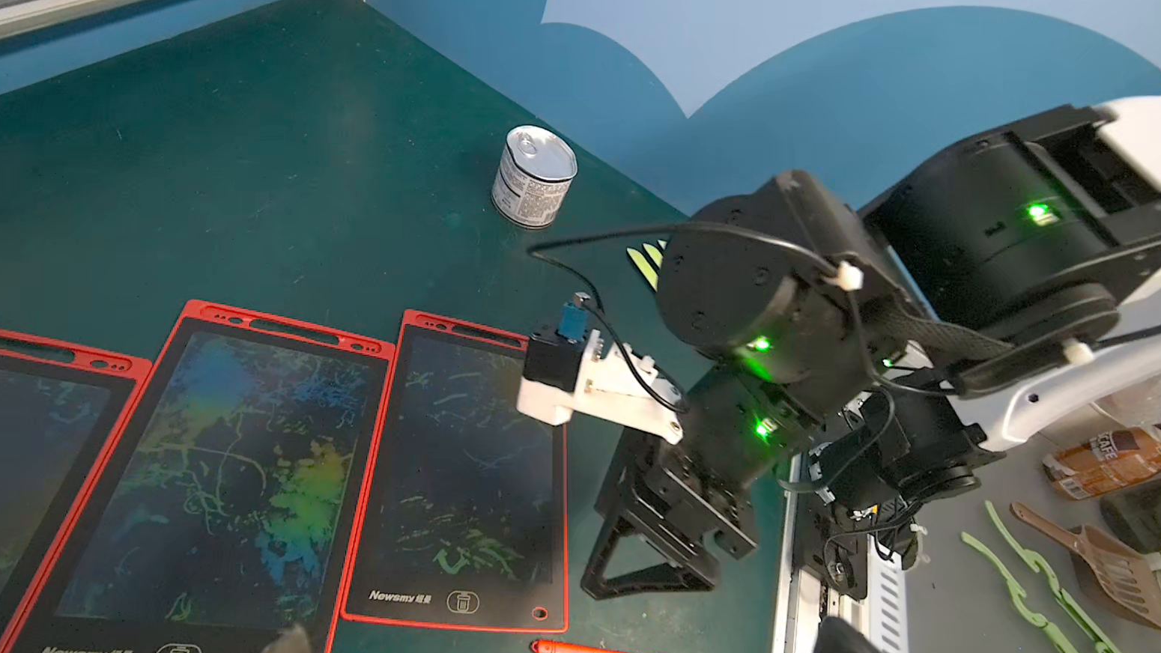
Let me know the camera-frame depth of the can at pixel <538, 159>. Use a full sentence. The range from the camera to the can at pixel <538, 159> is 48.4cm.
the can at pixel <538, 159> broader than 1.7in Yes.
